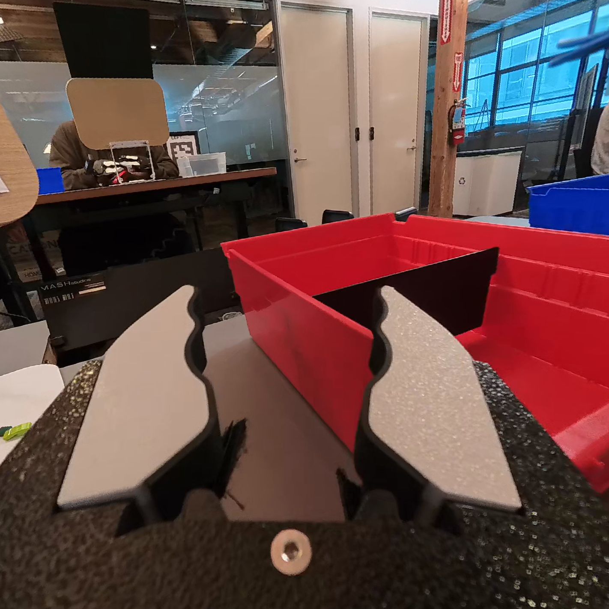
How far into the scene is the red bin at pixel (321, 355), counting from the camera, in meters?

About 0.193 meters

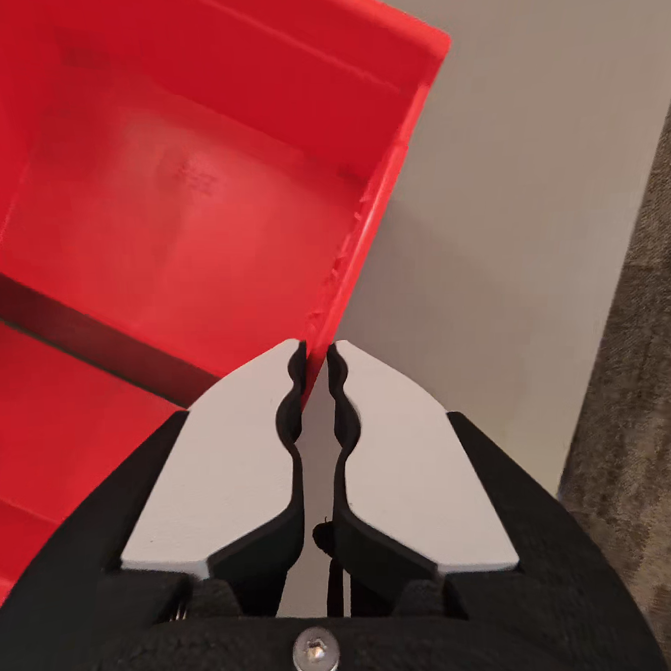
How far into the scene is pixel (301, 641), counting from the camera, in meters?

About 0.048 meters

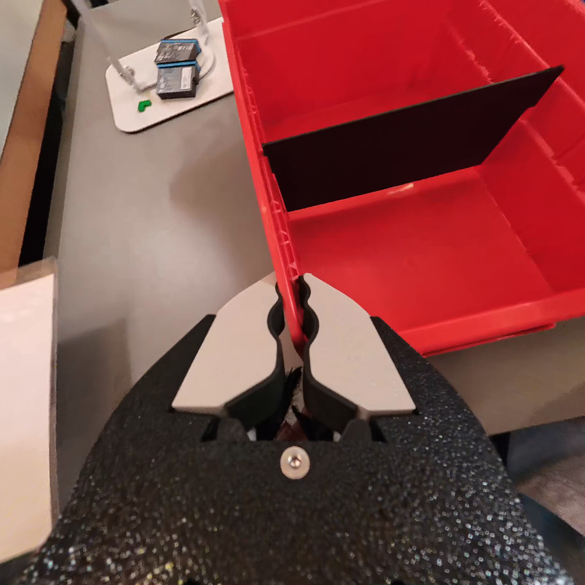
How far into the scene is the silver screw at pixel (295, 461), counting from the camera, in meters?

About 0.052 meters

